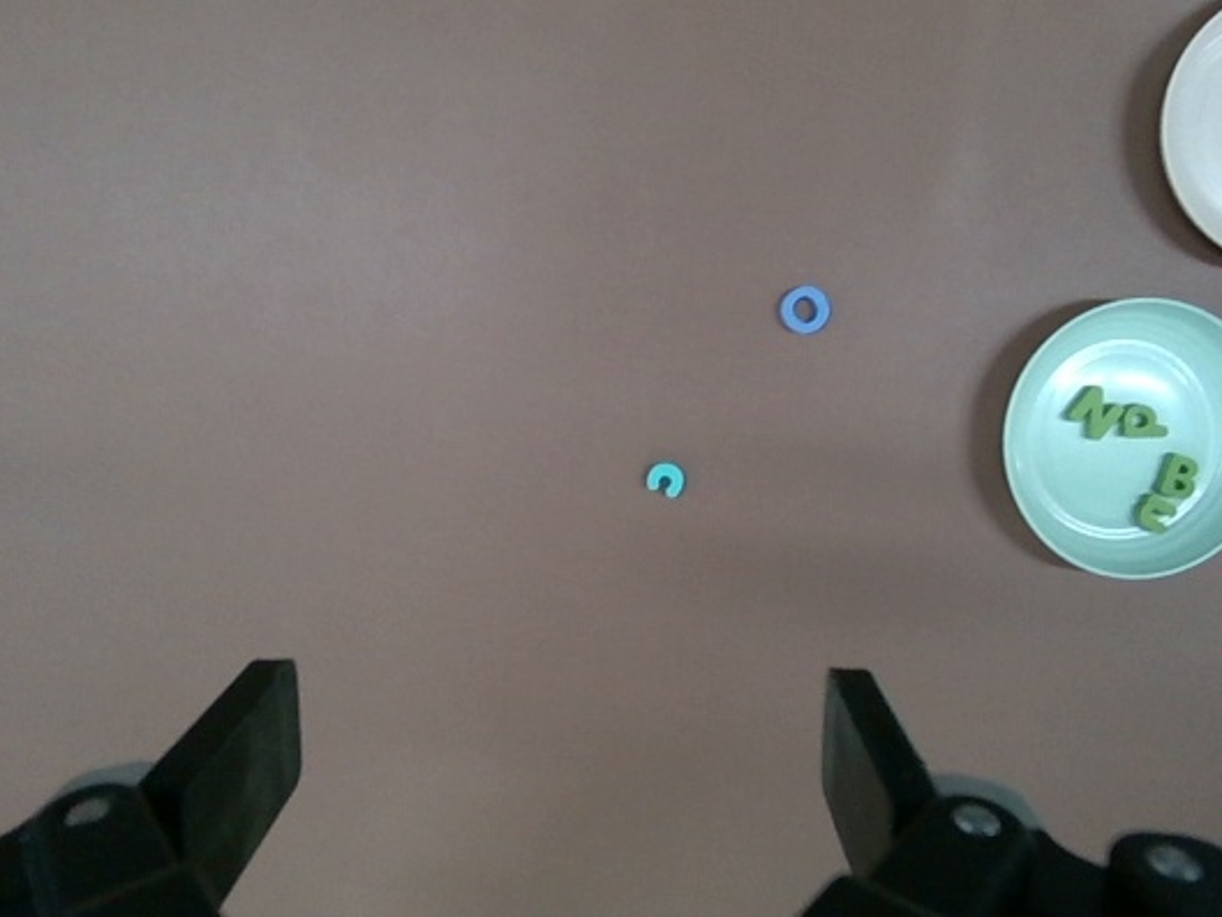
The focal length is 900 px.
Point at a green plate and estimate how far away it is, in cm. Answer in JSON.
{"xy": [1075, 493], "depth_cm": 64.4}
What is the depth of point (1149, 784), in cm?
66.2
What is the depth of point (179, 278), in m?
0.62
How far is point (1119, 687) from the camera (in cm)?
65.8
